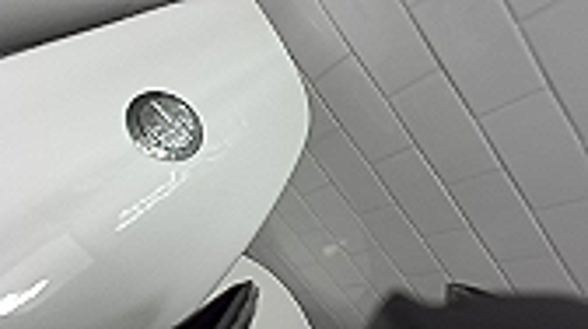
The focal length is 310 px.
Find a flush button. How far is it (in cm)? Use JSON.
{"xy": [162, 124], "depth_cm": 23.4}
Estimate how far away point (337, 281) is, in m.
0.652
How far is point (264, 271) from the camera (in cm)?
67.3
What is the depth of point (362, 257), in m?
0.582
